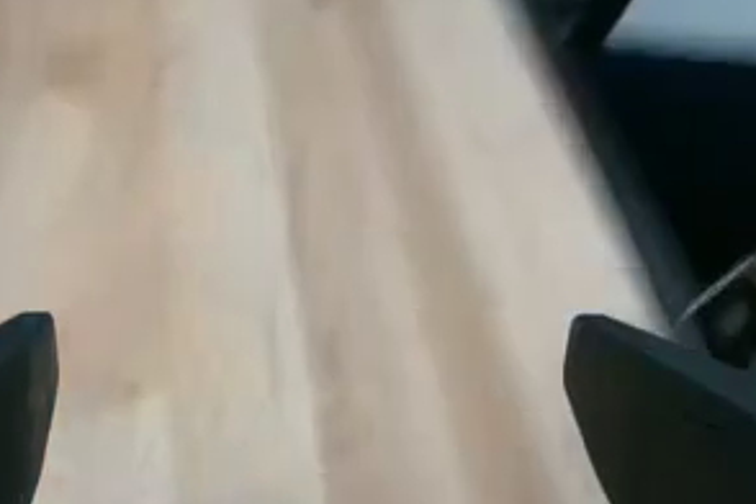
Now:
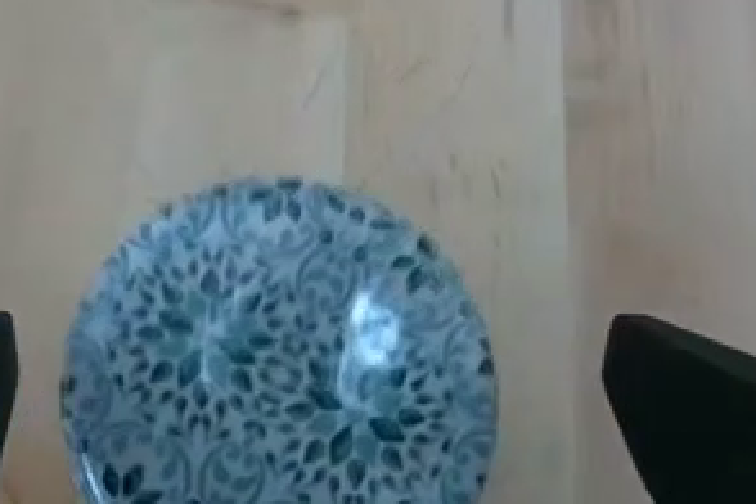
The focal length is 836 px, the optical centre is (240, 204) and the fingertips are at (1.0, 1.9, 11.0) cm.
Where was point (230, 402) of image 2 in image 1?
out of view
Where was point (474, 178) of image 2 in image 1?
[264, 501]
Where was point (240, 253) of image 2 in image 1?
out of view
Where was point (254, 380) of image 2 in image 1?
out of view
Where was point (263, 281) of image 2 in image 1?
out of view
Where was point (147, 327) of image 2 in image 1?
out of view
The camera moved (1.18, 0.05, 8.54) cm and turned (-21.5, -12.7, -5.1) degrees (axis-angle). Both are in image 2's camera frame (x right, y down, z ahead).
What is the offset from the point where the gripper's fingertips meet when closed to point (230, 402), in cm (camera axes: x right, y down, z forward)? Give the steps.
Same point in image 1: out of view, so can't triangulate
Estimated depth ~ 12.1 cm
Right of the camera = (x - centre x) * depth / focal length = (230 - 240) * 12.1 / 836 = -0.1 cm
Down from the camera = (y - centre y) * depth / focal length = (402 - 204) * 12.1 / 836 = 2.9 cm
From the fingertips = (right, down, depth) - fingertips = (-0.1, 2.9, 12.1) - (1.0, 1.9, 11.0) = (-1.1, 1.0, 1.1) cm
Between the fingers? maybe
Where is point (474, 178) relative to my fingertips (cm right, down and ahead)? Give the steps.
Same point in image 1: (264, 501)
Lens distortion: small
With the camera's turn undone = (264, 501) rotated by (21.5, 12.7, 5.1) degrees = (436, 188)
Parallax in x = 436 - 474 = -38 px
Pixels from centre = 436 - 240 = 196 px
Depth = (focal length * move right - pixels from centre * move ahead) / parallax = (836 * 1.18 - 196 * 8.54) / (-38) = (986.48 - 1673.84) / (-38) = -687.36 / (-38) = 18.1 cm
Right of the camera = (x - centre x) * depth / focal length = (474 - 240) * 18.1 / 836 = 5.1 cm
Down from the camera = (y - centre y) * depth / focal length = (178 - 204) * 18.1 / 836 = -0.6 cm
From the fingertips = (right, down, depth) - fingertips = (5.1, -0.6, 18.1) - (1.0, 1.9, 11.0) = (4.1, -2.5, 7.1) cm
Between the fingers? no
